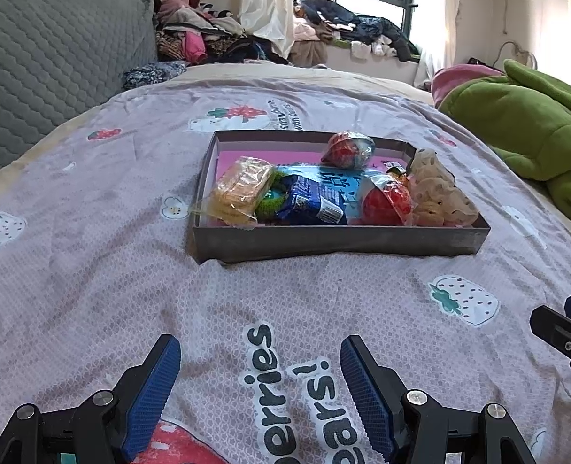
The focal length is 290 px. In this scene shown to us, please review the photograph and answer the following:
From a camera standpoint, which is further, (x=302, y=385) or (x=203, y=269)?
(x=203, y=269)

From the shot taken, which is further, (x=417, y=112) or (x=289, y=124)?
(x=417, y=112)

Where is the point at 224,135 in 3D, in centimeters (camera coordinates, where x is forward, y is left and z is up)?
(39.2, 8.5, 14.0)

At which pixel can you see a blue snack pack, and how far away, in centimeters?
(308, 203), 24.0 centimeters

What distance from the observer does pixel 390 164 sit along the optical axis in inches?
16.21

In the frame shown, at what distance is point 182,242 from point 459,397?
241 mm

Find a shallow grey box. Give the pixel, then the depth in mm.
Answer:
(338,243), 239 mm

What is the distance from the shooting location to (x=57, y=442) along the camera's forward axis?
0.045 meters

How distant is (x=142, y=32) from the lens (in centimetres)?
107.1

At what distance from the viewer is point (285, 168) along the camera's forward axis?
14.47 inches

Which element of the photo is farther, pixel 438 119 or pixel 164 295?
pixel 438 119

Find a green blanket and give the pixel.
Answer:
[550,144]

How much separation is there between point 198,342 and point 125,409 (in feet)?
0.345

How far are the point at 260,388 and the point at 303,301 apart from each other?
72 mm

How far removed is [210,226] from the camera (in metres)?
0.219

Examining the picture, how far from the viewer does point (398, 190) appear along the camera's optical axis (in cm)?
25.0

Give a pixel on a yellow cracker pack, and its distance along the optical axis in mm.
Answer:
(242, 186), 239 mm

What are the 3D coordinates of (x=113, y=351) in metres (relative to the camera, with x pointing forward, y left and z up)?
(0.148, 0.108, -0.073)

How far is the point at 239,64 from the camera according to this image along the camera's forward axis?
4.627ft

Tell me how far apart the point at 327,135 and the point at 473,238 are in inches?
9.89

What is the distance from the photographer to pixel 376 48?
228.4cm

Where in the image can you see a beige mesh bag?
[439, 191]
